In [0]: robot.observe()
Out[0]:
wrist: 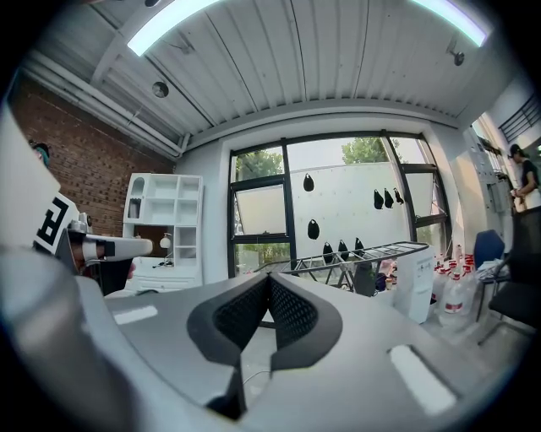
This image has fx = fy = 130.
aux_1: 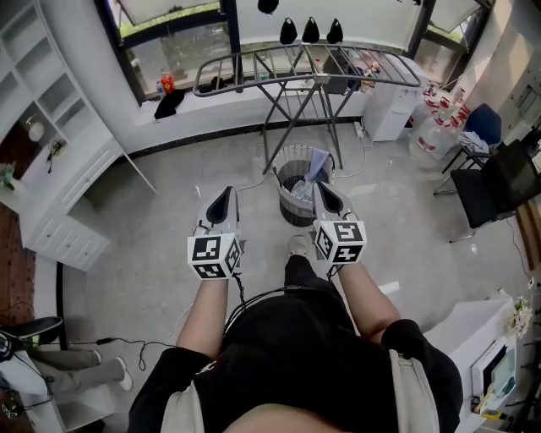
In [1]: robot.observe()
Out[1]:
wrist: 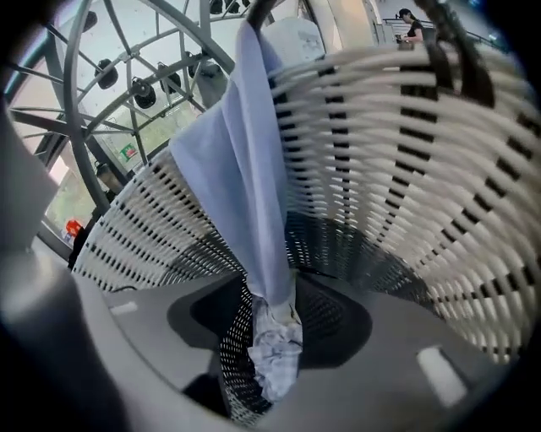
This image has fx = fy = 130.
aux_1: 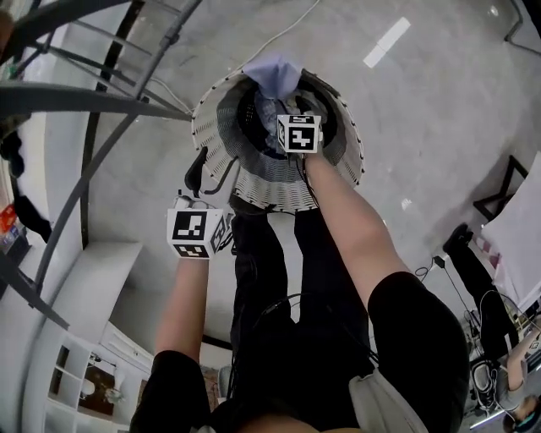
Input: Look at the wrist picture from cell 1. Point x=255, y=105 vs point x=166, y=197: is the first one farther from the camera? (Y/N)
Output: N
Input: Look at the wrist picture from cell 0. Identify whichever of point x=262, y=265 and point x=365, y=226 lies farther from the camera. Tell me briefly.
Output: Of the two, point x=262, y=265 and point x=365, y=226, the farther is point x=262, y=265.
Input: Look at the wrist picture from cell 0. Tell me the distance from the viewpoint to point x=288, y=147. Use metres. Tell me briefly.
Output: In camera coordinates, point x=288, y=147 has a depth of 1.9 m.
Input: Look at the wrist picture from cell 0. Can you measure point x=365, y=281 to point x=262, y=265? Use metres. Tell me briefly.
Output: Between point x=365, y=281 and point x=262, y=265, the distance is 1.3 m.
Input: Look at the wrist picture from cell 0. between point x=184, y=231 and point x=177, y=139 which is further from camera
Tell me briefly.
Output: Comparing how far point x=184, y=231 and point x=177, y=139 are from the camera, the farther is point x=177, y=139.
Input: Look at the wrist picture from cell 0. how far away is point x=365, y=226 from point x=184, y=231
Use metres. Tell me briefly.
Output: As the crow flies, point x=184, y=231 to point x=365, y=226 is 2.4 m.
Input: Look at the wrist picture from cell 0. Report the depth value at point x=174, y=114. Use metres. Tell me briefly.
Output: The range from the camera to point x=174, y=114 is 1.4 m.
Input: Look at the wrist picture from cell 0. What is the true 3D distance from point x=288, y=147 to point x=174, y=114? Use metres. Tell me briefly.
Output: The actual distance between point x=288, y=147 and point x=174, y=114 is close to 1.9 m.
